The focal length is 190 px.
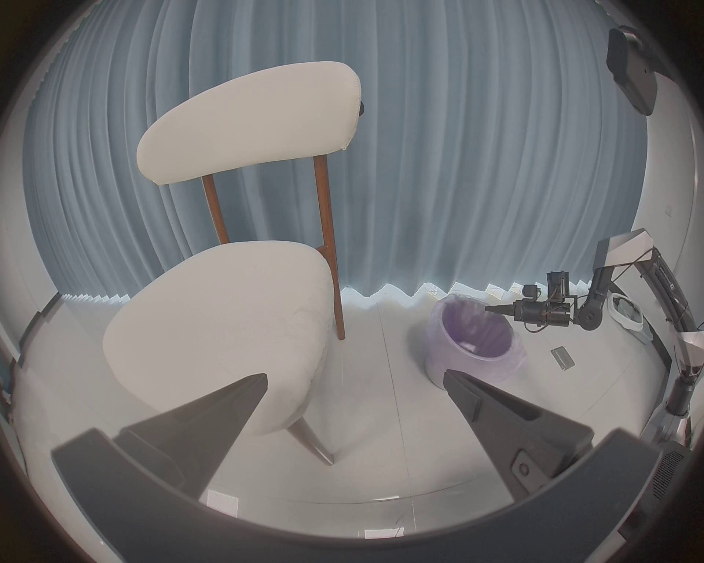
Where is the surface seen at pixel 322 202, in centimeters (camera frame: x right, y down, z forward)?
(-6.5, -17.8, 40.2)

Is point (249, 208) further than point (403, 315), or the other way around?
point (403, 315)

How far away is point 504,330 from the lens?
44.2cm

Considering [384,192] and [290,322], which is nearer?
[290,322]

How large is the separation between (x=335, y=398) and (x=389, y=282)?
584 mm

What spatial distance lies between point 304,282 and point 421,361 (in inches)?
22.56

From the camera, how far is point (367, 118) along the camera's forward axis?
452 millimetres

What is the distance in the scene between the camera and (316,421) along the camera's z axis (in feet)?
1.596

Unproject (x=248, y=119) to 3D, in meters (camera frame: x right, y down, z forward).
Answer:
(-0.183, -0.286, 0.243)

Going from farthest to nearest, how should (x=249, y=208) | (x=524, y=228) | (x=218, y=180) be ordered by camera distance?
(x=524, y=228)
(x=249, y=208)
(x=218, y=180)

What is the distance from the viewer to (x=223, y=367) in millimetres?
158

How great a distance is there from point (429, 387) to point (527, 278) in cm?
90.9

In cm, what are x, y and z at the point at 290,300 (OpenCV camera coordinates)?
(-7.9, 2.3, 23.6)

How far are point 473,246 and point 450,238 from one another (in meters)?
0.142

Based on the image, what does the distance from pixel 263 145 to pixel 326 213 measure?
20.2 cm

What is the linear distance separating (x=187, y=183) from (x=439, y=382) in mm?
1107

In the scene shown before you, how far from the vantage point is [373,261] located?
78.1 centimetres

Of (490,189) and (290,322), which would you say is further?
(490,189)

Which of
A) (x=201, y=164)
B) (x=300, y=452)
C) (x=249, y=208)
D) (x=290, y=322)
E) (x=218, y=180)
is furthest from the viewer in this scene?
(x=249, y=208)

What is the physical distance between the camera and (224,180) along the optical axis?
491mm

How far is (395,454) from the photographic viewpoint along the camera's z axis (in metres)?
0.400

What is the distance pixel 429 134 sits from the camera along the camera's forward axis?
0.506 meters

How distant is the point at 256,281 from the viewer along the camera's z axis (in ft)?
0.910
